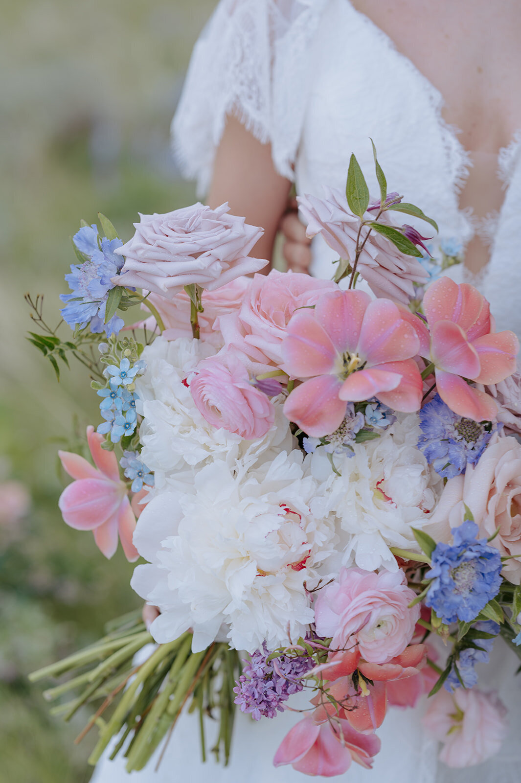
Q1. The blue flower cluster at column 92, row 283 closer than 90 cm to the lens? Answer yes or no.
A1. yes

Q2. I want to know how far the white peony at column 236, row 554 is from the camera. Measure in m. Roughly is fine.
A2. 0.51 m

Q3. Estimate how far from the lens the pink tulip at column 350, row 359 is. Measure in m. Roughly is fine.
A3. 0.50 m

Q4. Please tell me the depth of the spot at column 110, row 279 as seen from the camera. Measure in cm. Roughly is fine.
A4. 52 cm

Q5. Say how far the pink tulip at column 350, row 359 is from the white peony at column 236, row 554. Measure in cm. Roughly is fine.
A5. 13 cm

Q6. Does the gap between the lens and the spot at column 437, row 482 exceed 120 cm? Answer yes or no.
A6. no

